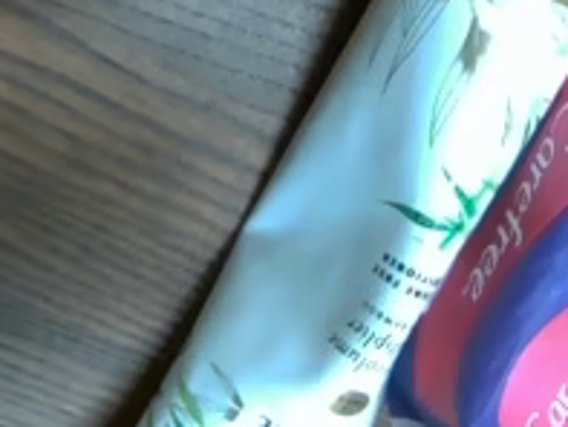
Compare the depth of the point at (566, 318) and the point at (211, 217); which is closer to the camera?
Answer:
the point at (566, 318)
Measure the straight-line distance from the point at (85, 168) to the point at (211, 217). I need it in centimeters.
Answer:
~3.6 centimetres
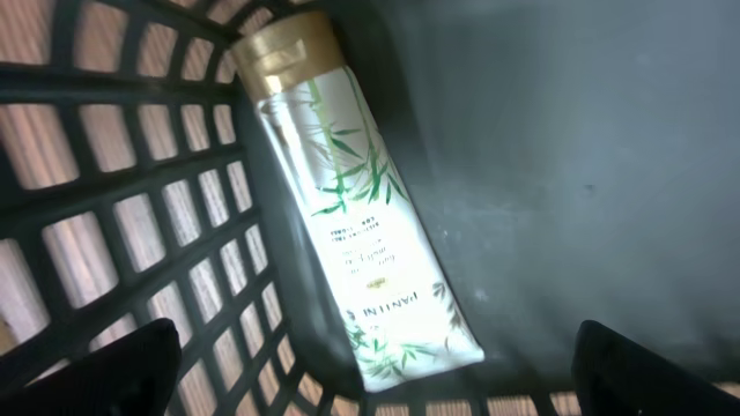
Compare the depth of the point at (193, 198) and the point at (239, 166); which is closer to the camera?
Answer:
the point at (193, 198)
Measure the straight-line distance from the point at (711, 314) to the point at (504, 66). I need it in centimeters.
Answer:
~19.1 centimetres
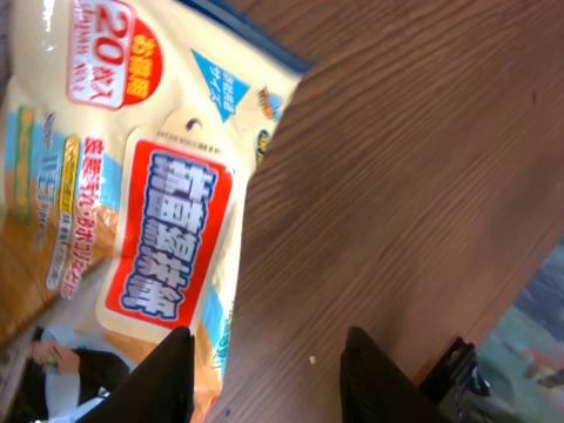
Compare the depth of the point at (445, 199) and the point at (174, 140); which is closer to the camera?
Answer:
the point at (174, 140)
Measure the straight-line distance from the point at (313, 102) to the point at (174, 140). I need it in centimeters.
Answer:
~12.1 centimetres
